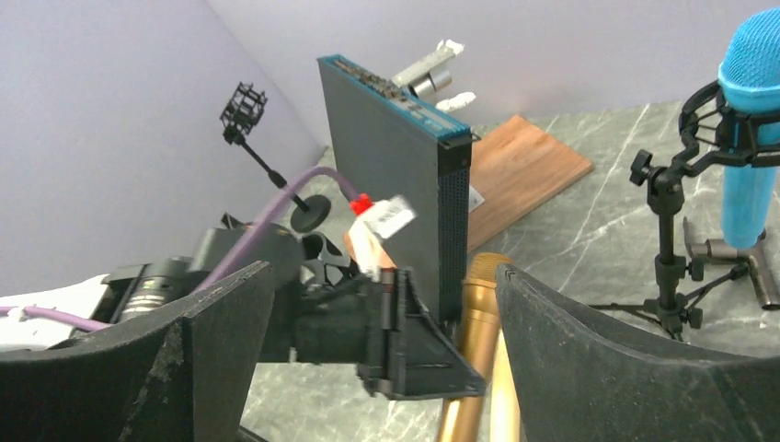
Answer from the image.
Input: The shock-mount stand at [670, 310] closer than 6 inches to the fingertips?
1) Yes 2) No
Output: 2
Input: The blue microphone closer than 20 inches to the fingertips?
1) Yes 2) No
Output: 1
